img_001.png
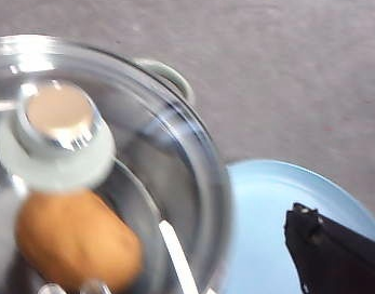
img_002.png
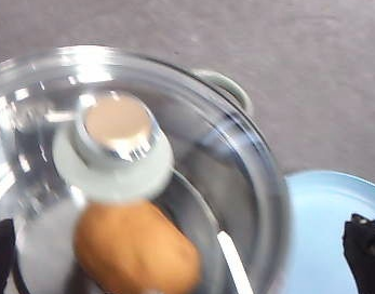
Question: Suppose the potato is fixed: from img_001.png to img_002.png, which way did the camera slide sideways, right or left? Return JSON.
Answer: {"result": "left"}

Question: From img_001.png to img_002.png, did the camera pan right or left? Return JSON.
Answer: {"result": "left"}

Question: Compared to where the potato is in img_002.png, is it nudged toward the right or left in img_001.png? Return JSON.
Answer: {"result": "left"}

